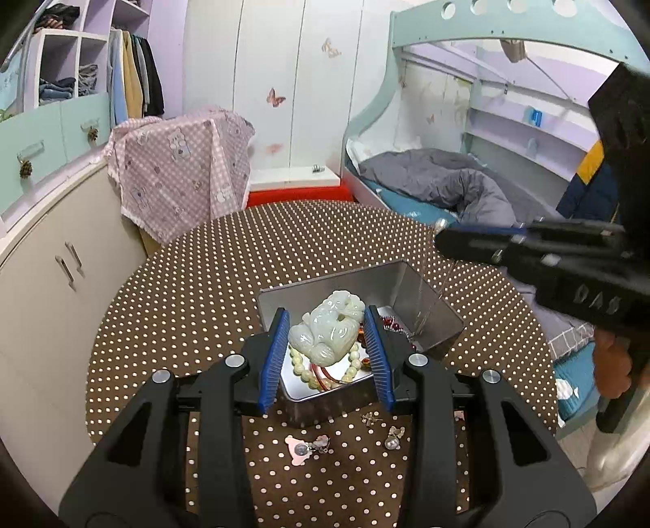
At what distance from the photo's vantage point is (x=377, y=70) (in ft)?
4.503

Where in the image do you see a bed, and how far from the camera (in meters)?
(447, 183), 1.113 meters

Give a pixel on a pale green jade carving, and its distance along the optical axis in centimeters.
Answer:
(325, 337), 11.0 centimeters

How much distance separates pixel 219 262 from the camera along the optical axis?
0.306 metres

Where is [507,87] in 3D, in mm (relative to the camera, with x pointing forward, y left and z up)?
(1225, -1377, 1254)

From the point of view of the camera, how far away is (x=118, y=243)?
2.417ft

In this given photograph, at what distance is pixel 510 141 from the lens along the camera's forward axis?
1.342 m

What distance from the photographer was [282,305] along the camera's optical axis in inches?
7.83

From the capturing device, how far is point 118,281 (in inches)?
28.22

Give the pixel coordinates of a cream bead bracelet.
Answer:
(354,368)

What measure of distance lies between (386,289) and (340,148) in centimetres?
160.7

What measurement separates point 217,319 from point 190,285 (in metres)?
0.067

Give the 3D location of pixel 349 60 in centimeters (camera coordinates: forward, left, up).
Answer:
(129.7, -15.0, 125.7)

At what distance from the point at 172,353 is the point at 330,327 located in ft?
0.584

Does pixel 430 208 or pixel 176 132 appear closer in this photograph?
pixel 176 132

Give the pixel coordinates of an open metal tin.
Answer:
[431, 309]

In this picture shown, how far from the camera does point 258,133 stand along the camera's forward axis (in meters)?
1.451

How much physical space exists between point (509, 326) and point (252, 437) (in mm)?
305

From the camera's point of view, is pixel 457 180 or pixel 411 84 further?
pixel 411 84

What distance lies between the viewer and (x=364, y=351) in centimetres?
21.6

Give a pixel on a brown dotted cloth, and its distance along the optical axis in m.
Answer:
(203, 284), 0.271 m

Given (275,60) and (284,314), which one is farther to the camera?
(275,60)
